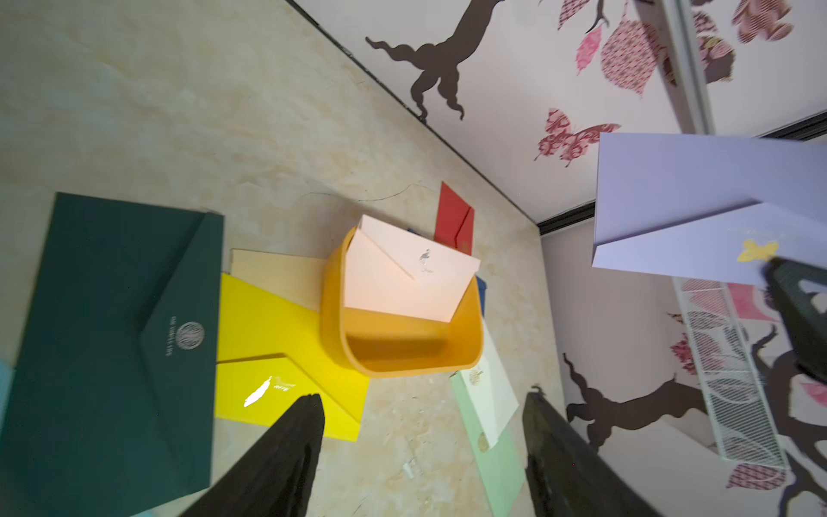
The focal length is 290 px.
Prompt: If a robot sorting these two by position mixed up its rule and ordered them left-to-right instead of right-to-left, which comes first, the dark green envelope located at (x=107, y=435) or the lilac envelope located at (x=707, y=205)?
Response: the dark green envelope

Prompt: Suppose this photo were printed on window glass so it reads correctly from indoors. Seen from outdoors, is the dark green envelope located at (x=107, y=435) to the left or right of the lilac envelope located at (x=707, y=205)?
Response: right

